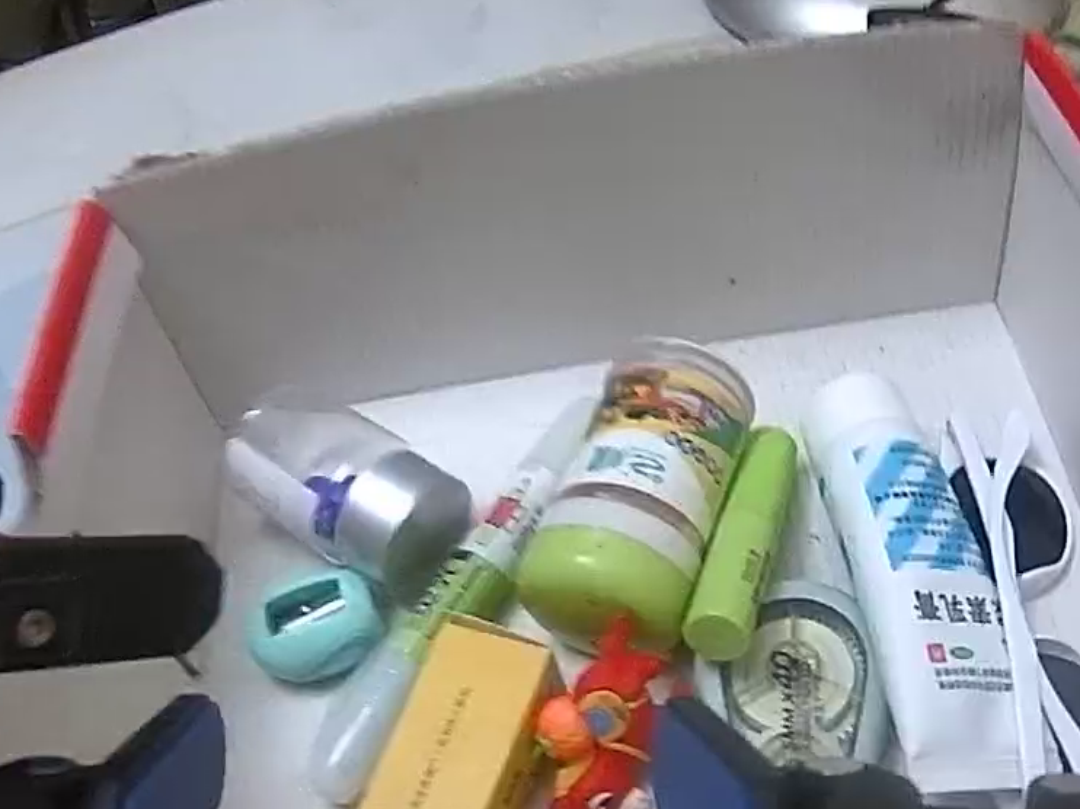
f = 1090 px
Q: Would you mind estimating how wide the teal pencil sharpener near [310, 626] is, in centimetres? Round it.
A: Best guess: 4 cm.
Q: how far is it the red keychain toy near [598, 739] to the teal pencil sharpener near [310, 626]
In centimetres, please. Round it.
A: 9 cm
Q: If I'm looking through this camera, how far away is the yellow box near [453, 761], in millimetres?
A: The camera is 251 mm from the yellow box near [453, 761].
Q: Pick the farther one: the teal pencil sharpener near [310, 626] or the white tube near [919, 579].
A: I think the teal pencil sharpener.
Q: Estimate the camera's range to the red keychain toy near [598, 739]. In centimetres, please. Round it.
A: Depth: 26 cm.
